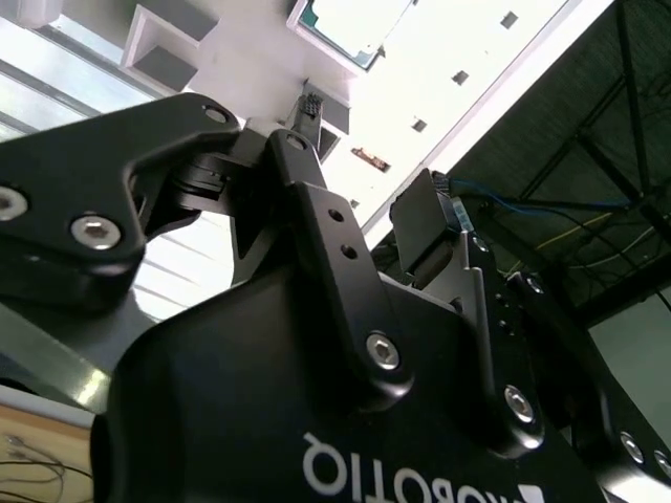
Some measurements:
[request] Checking: how far is the spot at (657, 241) from my camera right now (centimeters)?
[reply] About 138.3 cm.
[request] Checking: how far is the spot at (339, 215) from my camera right now (centimeters)?
[reply] About 9.5 cm.
[request] Checking: how far is the spot at (372, 294) from my camera right now (centimeters)?
[reply] About 8.0 cm.
[request] Checking: how far is the spot at (317, 232) from my camera right now (centimeters)?
[reply] About 8.5 cm.
[request] Checking: how far is the spot at (374, 170) from my camera right now (centimeters)?
[reply] About 31.0 cm.
[request] Checking: how far is the spot at (282, 379) from my camera right now (centimeters)?
[reply] About 6.6 cm.
[request] In three-dimensional space, how far apart are the spot at (317, 232) and the spot at (282, 379) (centimeters)?
[reply] About 3.1 cm.
